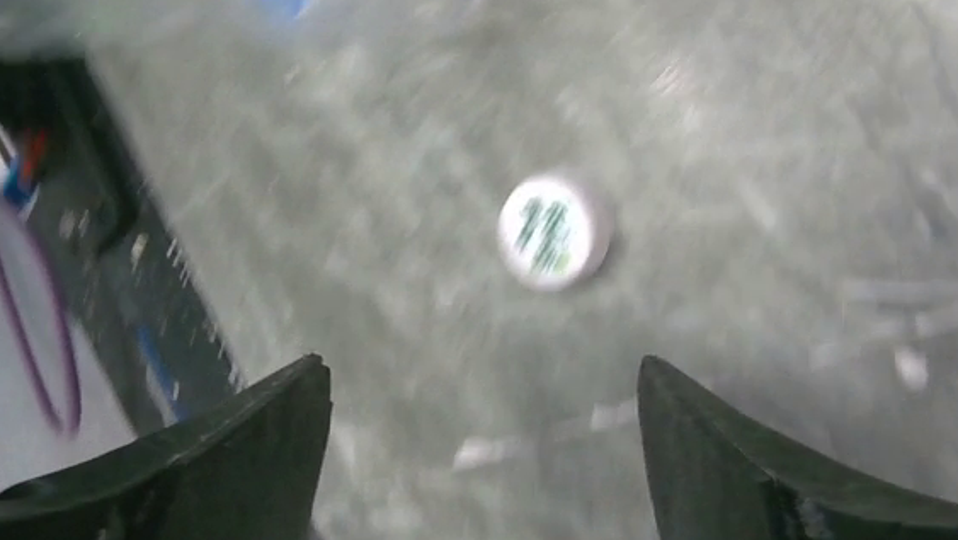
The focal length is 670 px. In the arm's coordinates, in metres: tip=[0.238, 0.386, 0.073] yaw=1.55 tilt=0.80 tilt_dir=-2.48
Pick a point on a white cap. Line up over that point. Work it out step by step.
White cap: pixel (555, 224)
Going straight down, the gripper lands at: (593, 307)
Offset right in the image ≈ -0.009 m
Offset up in the image ≈ 0.025 m
Image right, in the arm's axes = (cos(yaw), sin(yaw)) = (cos(1.55), sin(1.55)) = (0.021, 1.000)
Image up, in the arm's axes = (-sin(yaw), cos(yaw)) = (-1.000, 0.021)
Move = offset right · image right + offset up · image up = -0.009 · (0.021, 1.000) + 0.025 · (-1.000, 0.021) = (-0.025, -0.008) m
Goal = tip + move = (0.238, 0.386) + (-0.025, -0.008) = (0.213, 0.378) m
Distance to move = √((-0.025)² + (-0.008)²) = 0.026 m
Lined up already (within 0.02 m)? 0.026 ≥ 0.02, so no
